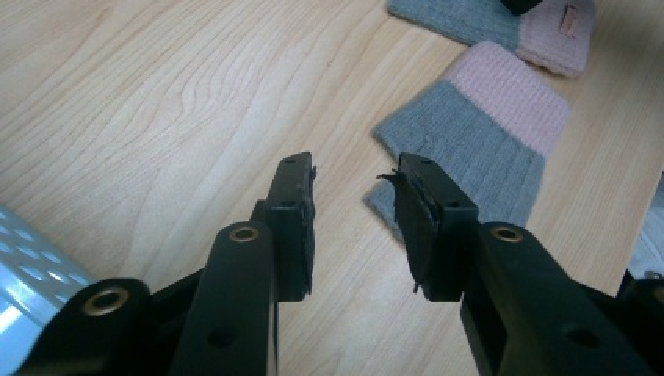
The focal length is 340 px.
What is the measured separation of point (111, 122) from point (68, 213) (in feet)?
0.172

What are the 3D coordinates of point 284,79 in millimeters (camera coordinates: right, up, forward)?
(-30, 68, 212)

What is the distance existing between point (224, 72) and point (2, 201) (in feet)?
0.421

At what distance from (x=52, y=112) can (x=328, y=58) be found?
159 mm

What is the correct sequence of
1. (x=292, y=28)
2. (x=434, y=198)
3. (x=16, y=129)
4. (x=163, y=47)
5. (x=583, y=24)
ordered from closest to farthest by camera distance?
(x=434, y=198) < (x=16, y=129) < (x=163, y=47) < (x=292, y=28) < (x=583, y=24)

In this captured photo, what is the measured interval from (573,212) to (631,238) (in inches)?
1.78

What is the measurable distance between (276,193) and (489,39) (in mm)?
237

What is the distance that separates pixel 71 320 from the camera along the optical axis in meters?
0.054

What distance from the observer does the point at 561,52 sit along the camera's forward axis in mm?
262

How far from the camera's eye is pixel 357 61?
226 mm

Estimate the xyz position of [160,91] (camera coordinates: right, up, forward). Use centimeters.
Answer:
(-9.9, 5.6, 19.5)

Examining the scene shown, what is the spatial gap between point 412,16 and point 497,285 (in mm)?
230

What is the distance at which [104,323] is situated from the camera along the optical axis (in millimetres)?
54

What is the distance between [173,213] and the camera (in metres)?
0.176

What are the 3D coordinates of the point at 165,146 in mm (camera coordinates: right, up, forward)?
(-92, 23, 186)

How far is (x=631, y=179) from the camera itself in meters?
0.242

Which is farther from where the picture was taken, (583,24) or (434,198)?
(583,24)

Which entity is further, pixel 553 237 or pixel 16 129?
pixel 553 237

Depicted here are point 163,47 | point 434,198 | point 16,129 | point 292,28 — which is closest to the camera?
point 434,198

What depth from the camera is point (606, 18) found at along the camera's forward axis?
0.945 feet

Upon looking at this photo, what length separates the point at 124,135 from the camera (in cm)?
18.3

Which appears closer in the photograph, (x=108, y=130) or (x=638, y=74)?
(x=108, y=130)

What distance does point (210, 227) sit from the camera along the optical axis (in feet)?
0.583
